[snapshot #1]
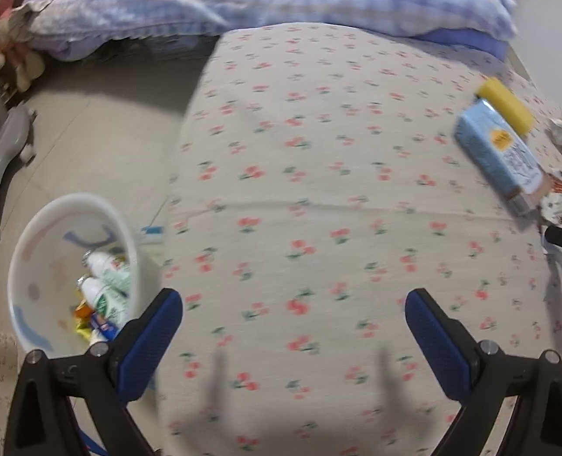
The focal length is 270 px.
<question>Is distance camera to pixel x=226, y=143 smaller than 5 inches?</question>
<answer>Nope</answer>
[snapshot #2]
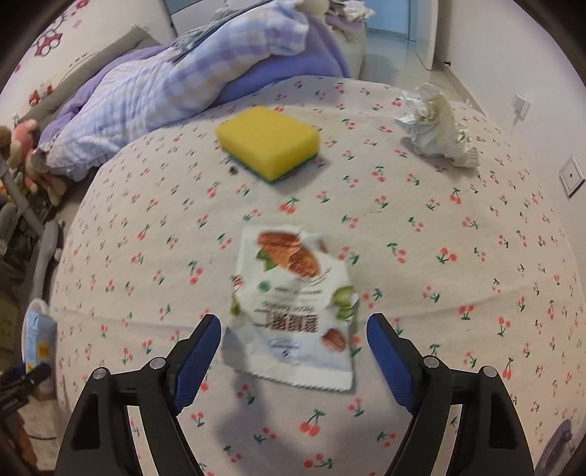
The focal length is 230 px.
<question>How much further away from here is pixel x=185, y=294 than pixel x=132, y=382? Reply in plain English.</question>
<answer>Approximately 3.8 inches.</answer>
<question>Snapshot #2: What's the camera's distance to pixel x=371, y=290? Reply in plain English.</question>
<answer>Depth: 5.5 inches.</answer>
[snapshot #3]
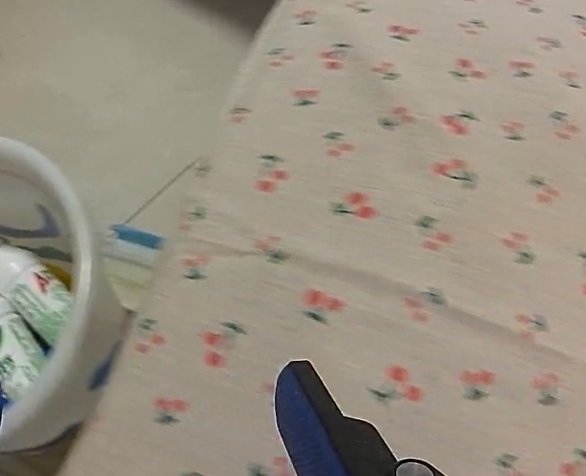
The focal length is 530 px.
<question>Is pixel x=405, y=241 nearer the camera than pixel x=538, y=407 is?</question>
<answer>Nope</answer>
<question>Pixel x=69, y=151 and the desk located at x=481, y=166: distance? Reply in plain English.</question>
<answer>21.7 inches or so.</answer>
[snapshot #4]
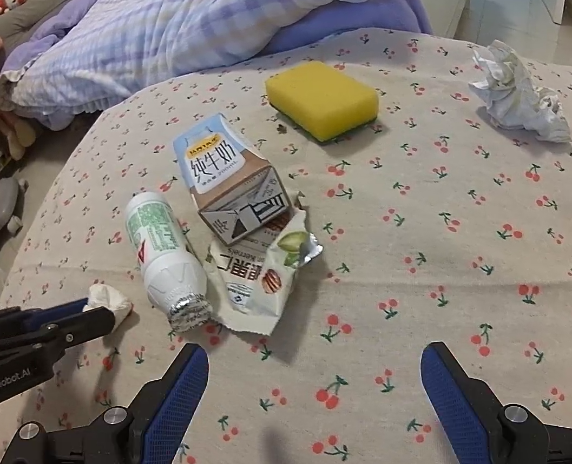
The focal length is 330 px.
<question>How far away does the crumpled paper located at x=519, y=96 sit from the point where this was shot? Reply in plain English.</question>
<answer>Depth: 7.7 inches.</answer>
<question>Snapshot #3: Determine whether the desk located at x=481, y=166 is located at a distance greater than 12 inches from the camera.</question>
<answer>Nope</answer>
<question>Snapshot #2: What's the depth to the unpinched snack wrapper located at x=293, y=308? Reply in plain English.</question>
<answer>Close to 5.0 inches.</answer>
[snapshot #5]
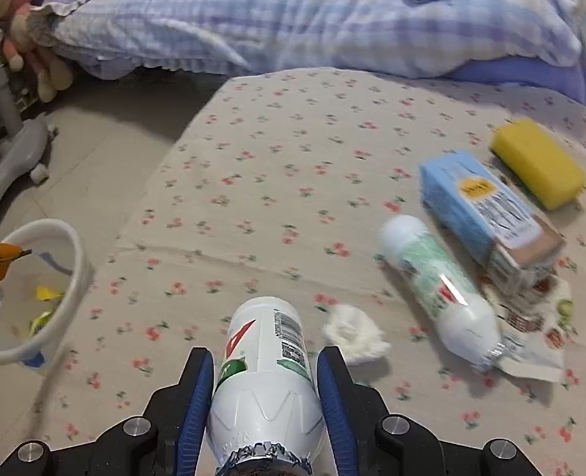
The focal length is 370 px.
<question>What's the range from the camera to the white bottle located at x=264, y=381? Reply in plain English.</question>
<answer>3.8 inches.</answer>
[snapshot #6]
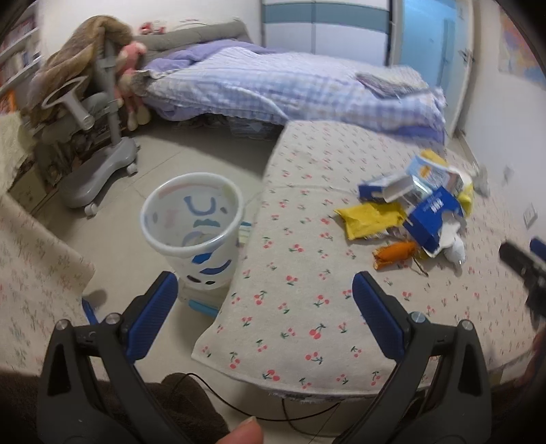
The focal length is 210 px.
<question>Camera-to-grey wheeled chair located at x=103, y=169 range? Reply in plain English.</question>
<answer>Close to 32.6 inches.</answer>
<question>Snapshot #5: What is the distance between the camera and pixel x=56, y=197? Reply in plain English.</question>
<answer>Somewhere near 36.0 inches.</answer>
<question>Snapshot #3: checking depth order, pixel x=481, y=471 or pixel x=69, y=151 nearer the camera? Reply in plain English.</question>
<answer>The closer one is pixel x=481, y=471.</answer>
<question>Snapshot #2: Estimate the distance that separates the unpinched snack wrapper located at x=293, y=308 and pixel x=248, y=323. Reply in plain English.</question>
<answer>Best guess: 1.1 inches.</answer>
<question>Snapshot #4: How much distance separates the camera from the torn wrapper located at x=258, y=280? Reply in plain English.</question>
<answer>Maybe 7.0 inches.</answer>
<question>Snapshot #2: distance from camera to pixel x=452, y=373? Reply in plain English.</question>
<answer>Close to 2.4 inches.</answer>
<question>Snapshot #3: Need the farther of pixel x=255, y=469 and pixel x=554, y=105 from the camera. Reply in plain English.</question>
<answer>The farther one is pixel x=554, y=105.</answer>
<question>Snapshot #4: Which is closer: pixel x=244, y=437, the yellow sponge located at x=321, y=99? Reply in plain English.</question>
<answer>Pixel x=244, y=437 is nearer.</answer>
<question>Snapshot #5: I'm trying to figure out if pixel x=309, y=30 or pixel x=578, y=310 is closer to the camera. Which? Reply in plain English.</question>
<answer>The closer one is pixel x=578, y=310.</answer>
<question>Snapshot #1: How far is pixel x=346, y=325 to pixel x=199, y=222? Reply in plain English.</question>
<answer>Estimated: 5.2 inches.</answer>
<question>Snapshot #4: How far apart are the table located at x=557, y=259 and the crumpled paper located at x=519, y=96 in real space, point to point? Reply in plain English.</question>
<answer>Approximately 5.0 inches.</answer>
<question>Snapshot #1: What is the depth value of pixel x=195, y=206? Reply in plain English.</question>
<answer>Somewhere near 8.2 inches.</answer>
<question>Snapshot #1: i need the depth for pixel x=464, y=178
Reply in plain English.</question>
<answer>8.2 inches or so.</answer>
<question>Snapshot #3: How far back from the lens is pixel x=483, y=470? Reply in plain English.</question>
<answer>Pixel x=483, y=470 sits about 6.6 inches away.</answer>
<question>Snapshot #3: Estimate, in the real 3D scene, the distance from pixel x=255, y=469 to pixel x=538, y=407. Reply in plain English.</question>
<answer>About 4.2 inches, straight-line.</answer>
